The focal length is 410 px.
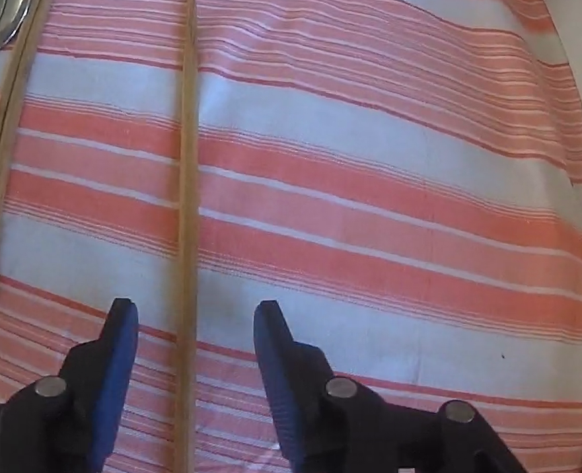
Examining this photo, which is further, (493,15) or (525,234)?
(493,15)

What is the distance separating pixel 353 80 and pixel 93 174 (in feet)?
0.391

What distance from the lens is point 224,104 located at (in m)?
0.160

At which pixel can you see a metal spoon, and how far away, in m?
[2,5], 0.145 m

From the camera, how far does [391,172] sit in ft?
0.530

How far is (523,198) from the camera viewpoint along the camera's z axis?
0.543ft

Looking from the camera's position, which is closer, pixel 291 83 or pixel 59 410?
pixel 59 410

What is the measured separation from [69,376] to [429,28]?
8.77 inches

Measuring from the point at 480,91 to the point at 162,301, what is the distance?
0.179m

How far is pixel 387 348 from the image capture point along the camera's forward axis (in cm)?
14.0

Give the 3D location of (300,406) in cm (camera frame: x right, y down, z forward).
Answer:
(0.3, 3.5, 8.0)

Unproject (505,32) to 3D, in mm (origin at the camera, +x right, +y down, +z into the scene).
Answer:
(136, -112, 195)

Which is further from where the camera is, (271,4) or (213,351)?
(271,4)

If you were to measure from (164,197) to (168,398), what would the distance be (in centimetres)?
7.2

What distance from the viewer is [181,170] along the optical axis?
0.148 m

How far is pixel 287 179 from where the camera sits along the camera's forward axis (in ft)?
0.505

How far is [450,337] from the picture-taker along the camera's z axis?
144mm

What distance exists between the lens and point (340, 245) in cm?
14.9
